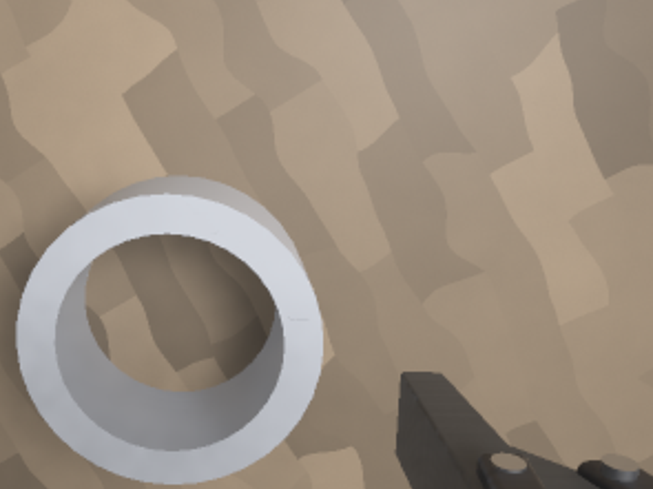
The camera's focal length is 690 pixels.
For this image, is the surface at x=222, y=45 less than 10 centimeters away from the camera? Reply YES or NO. NO
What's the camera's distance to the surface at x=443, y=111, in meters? approximately 0.267 meters
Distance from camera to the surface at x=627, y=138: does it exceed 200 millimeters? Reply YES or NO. YES
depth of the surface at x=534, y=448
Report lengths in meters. approximately 0.302 meters
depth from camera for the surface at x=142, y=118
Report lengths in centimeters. approximately 25.2 centimeters
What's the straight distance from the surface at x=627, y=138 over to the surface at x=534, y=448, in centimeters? approximately 12.7 centimeters
